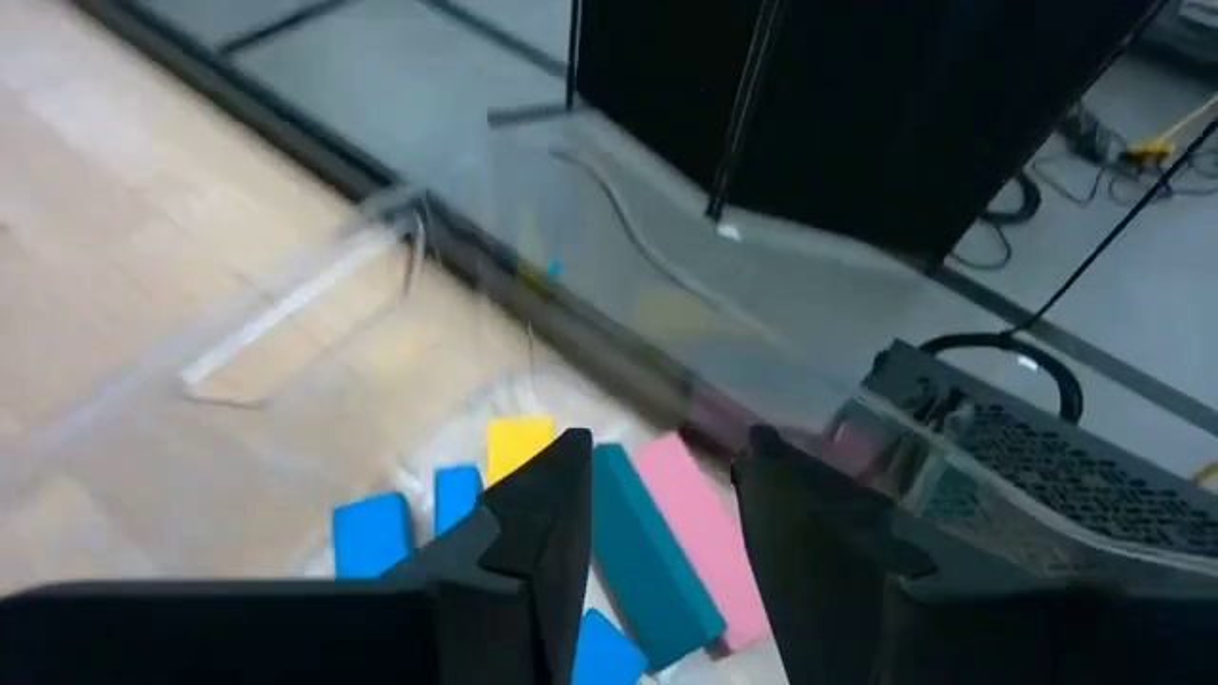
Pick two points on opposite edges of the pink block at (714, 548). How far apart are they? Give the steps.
Real span ≈ 7.4 cm
Edge pixels: (659, 438), (758, 637)
Span in the image = sqrt((758 - 659)^2 + (637 - 438)^2) = 222 px
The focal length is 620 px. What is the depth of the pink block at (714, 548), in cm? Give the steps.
Depth = focal length * real span / span in the image = 620 * 7.4 / 222 = 20.7 cm
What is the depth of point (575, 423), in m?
0.253
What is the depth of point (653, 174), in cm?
152.6
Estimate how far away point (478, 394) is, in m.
0.257
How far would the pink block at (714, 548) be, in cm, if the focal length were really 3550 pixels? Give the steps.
Depth = focal length * real span / span in the image = 3550 * 7.4 / 222 = 118.3 cm
